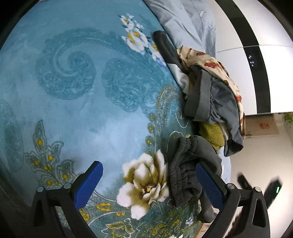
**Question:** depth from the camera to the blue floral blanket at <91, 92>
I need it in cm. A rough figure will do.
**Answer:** I'd say 16 cm.

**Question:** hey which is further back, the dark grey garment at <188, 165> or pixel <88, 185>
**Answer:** It's the dark grey garment at <188, 165>.

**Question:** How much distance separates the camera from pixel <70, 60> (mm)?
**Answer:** Maybe 128 mm.

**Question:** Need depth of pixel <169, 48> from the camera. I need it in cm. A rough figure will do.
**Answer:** Approximately 30 cm.

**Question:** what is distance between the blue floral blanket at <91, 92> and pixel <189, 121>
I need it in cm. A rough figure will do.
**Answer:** Close to 32 cm.

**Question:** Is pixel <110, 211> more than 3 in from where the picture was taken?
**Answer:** yes

